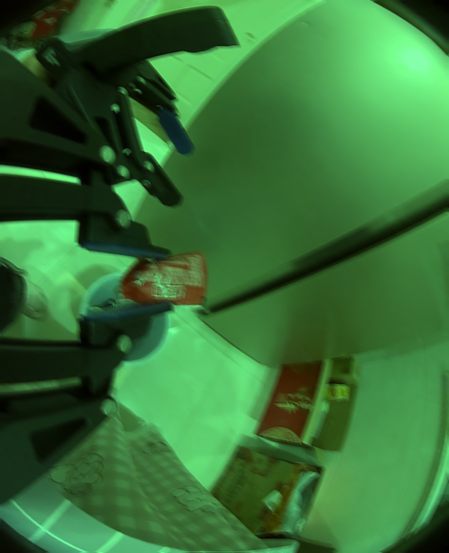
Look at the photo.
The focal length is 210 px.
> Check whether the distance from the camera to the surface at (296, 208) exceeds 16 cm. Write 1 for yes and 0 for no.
1
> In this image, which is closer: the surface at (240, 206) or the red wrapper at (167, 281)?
the red wrapper at (167, 281)
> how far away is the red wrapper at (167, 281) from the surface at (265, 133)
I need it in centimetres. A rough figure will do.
35 cm
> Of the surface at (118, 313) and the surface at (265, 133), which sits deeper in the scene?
the surface at (265, 133)
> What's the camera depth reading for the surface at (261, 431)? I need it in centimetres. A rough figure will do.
84 cm
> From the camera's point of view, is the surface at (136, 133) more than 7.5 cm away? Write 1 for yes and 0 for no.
1
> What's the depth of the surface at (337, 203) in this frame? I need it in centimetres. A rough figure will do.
35 cm
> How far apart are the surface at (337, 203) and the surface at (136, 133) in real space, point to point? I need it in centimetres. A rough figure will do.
38 cm
